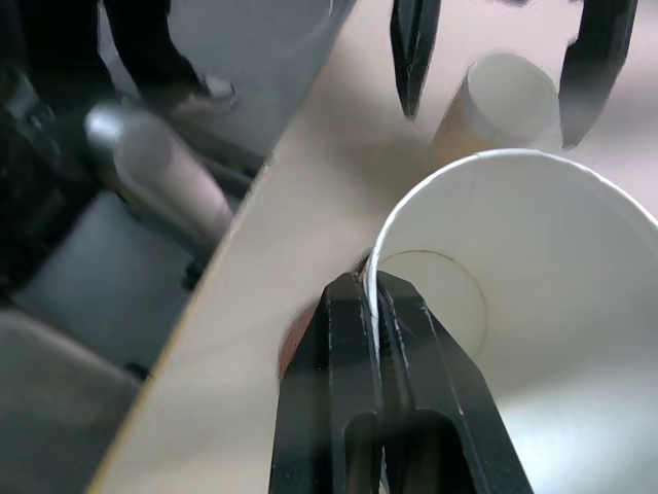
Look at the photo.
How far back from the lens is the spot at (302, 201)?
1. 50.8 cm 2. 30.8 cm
2.
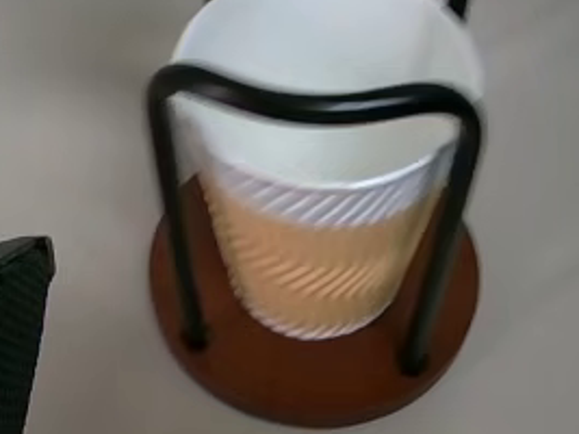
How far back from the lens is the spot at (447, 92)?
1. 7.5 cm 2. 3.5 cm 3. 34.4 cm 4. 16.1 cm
4.
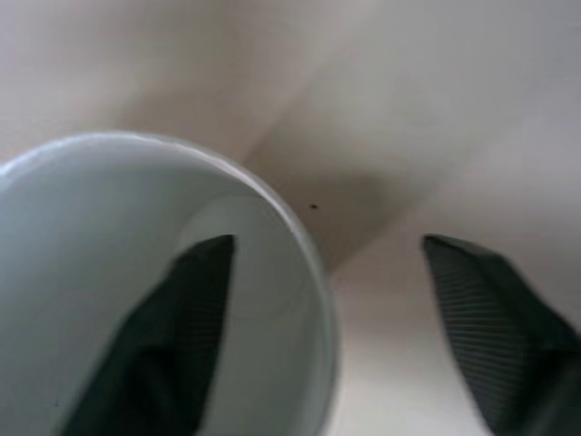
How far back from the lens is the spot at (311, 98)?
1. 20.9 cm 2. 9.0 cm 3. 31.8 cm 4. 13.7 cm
4.
